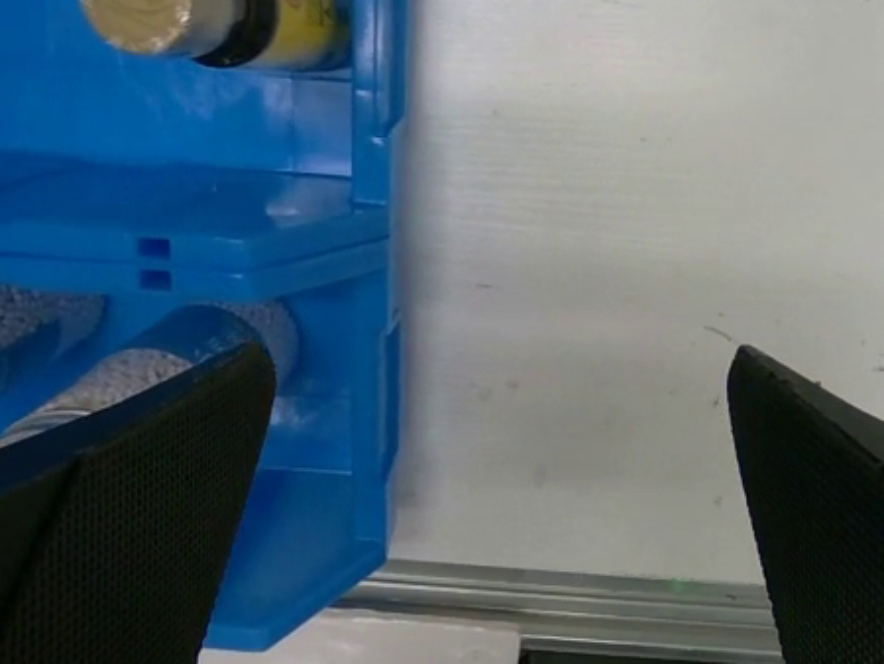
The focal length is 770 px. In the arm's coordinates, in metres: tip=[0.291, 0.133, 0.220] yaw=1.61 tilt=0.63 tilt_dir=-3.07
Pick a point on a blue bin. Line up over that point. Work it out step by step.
Blue bin: pixel (69, 164)
Where the gripper would land: (529, 192)
Offset right in the picture ~ -0.204 m
Offset up in the picture ~ 0.014 m
Picture right, in the arm's axes = (cos(yaw), sin(yaw)) = (cos(1.61), sin(1.61)) = (-0.039, 0.999)
Picture up, in the arm's axes = (-sin(yaw), cos(yaw)) = (-0.999, -0.039)
Move = offset right * picture right + offset up * picture up = -0.204 * (-0.039, 0.999) + 0.014 * (-0.999, -0.039) = (-0.006, -0.204) m
Goal = tip + move = (0.291, 0.133) + (-0.006, -0.204) = (0.285, -0.071) m
Length of the move = sqrt((-0.006)**2 + (-0.204)**2) = 0.204 m
Lined up before moving (within 0.02 m)? 0.204 >= 0.02, so no
